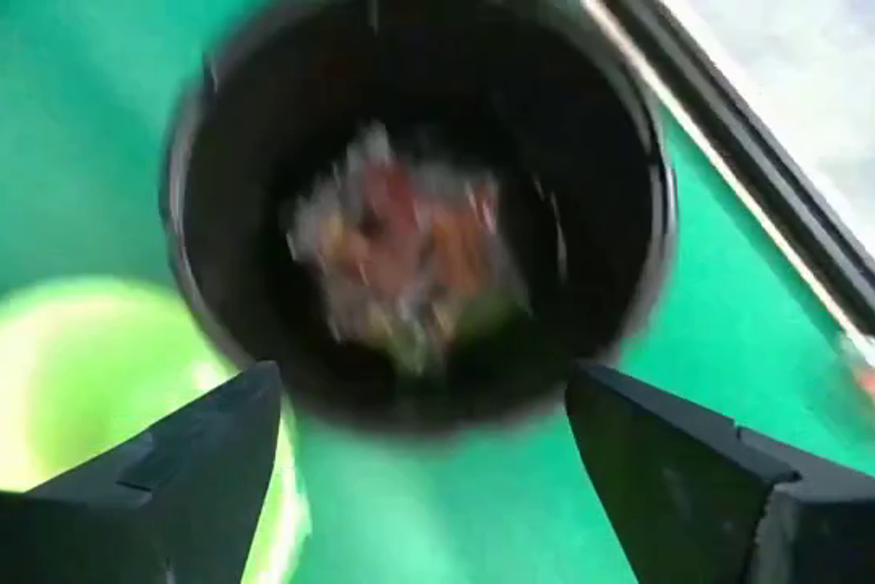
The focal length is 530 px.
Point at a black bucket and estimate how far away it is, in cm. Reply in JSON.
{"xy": [482, 72], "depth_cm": 23.9}
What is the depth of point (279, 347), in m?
0.22
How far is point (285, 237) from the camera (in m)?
0.29
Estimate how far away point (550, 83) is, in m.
0.22
